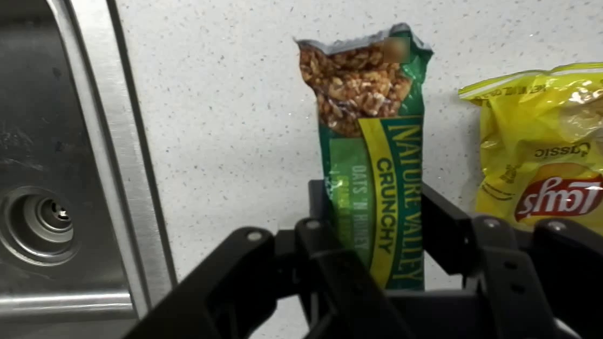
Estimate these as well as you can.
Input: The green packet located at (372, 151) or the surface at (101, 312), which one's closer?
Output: The green packet located at (372, 151).
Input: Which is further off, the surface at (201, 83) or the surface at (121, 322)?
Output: The surface at (121, 322).
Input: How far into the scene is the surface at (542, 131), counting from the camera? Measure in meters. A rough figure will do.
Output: Approx. 0.29 m.
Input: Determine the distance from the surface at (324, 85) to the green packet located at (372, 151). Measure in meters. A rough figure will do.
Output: Approx. 0.03 m.
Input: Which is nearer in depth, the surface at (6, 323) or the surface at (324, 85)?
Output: The surface at (324, 85).
